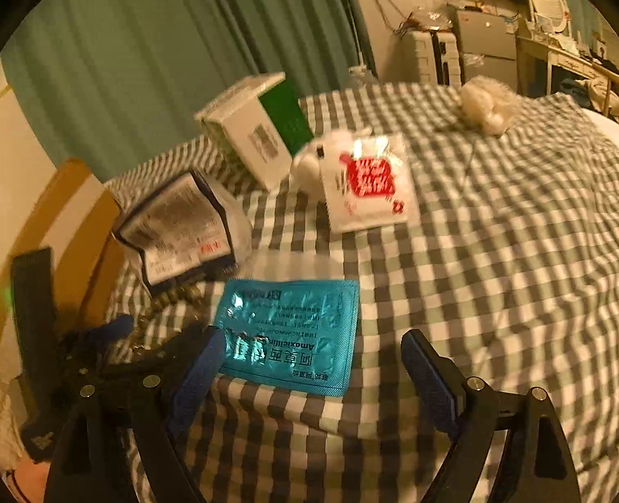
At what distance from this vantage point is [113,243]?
0.243 metres

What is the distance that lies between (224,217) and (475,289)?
16.3 cm

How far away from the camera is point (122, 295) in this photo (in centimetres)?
21.8

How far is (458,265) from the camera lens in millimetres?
129

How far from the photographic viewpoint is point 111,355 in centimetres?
17.0

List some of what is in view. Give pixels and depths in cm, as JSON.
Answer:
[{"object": "green-and-white medicine box", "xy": [253, 129], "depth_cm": 19.1}, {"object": "tissue pack", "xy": [179, 231], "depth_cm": 17.7}, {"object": "crumpled white bag", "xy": [486, 105], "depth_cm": 16.4}]

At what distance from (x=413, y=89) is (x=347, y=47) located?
1619 millimetres

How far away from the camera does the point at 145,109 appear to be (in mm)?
762

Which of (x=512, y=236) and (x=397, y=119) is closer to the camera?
(x=512, y=236)

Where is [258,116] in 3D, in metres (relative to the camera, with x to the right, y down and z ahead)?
(-0.043, -0.113, 0.186)

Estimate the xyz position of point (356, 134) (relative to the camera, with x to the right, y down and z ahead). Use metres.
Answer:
(0.036, -0.090, 0.176)

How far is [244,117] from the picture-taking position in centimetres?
17.9

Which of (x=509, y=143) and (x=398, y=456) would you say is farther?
(x=509, y=143)

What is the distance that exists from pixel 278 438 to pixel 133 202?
16.29 inches

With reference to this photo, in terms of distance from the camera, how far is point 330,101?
302 millimetres

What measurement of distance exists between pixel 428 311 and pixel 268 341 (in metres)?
0.092

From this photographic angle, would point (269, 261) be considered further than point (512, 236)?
Yes

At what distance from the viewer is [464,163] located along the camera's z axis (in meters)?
0.176
